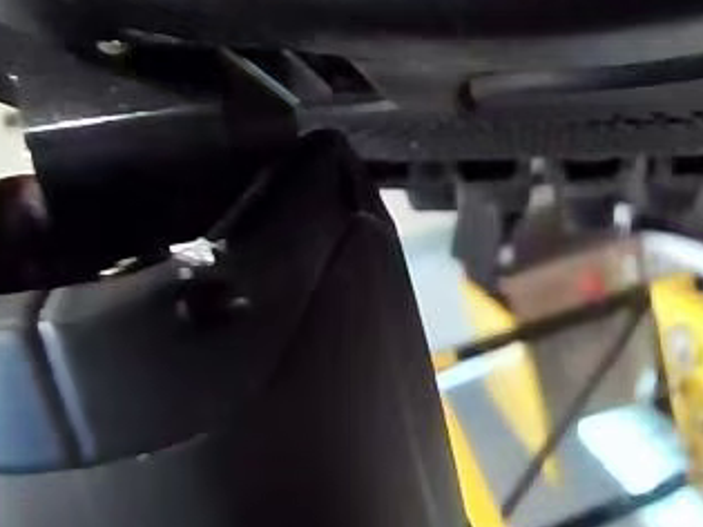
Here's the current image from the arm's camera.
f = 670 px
Input: Calculate the distance from point x=291, y=371 to point x=677, y=52.
A) 0.9 cm B) 0.4 cm C) 4.4 cm D) 2.0 cm
Output: C) 4.4 cm
Input: How far back from the lens is point x=492, y=101?
A) 4.4 cm B) 7.1 cm C) 2.7 cm D) 11.6 cm
Output: B) 7.1 cm
Input: What distance is point x=302, y=52 from the camera at?
A) 6.5 cm B) 16.3 cm C) 10.3 cm
Output: A) 6.5 cm
Input: Need depth of point x=130, y=126 from the camera.
A) 3.1 cm B) 6.9 cm
Output: B) 6.9 cm
Input: Find the distance between point x=5, y=56 and point x=371, y=385.
A) 5.0 cm B) 2.6 cm
Output: A) 5.0 cm
Input: Give me the range from the camera to point x=371, y=385.
A) 2.5 cm B) 4.0 cm C) 1.5 cm D) 6.7 cm
Output: D) 6.7 cm
Input: What distance separates point x=677, y=52 from the camera?
A) 8.4 cm B) 5.7 cm
Output: B) 5.7 cm
Input: Judge whether point x=5, y=56 lies more than 4 cm away from the camera.
A) No B) Yes
Output: B) Yes
